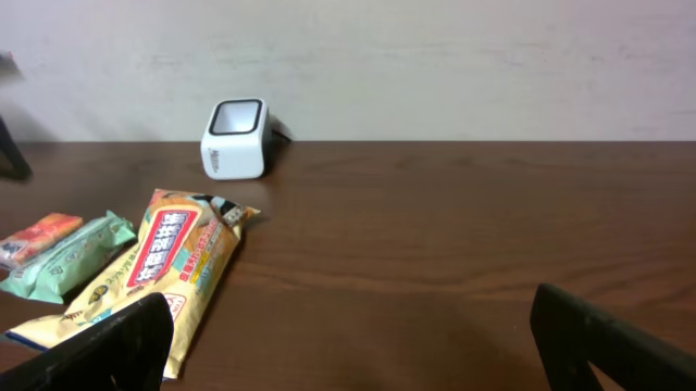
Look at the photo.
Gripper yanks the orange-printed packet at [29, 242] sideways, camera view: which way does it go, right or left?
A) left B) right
B) right
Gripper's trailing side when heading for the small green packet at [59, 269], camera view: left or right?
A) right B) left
A) right
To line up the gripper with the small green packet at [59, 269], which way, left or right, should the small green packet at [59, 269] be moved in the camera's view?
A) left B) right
B) right
